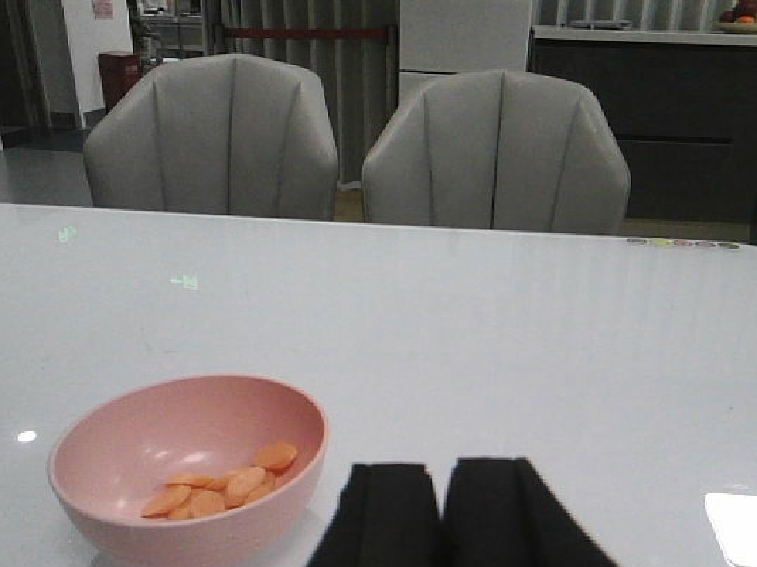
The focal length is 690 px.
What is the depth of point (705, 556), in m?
0.373
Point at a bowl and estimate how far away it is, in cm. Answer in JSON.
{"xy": [207, 423], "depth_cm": 41.0}
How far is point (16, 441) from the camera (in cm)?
44.7
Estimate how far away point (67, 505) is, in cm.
30.3
